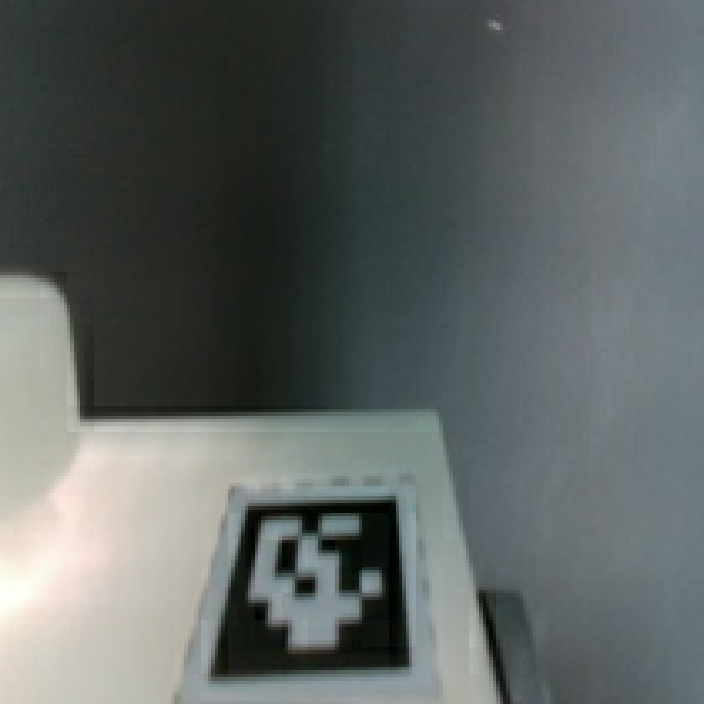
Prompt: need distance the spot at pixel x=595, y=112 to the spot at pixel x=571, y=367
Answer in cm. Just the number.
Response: 3.7

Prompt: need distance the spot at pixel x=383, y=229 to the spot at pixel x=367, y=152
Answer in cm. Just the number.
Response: 1.2

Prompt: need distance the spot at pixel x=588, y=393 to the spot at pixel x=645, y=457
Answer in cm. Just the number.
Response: 2.1

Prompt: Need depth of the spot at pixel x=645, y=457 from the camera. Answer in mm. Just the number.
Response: 147

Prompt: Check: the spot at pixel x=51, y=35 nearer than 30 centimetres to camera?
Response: yes

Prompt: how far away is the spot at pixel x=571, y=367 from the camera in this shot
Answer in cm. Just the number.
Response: 14.1

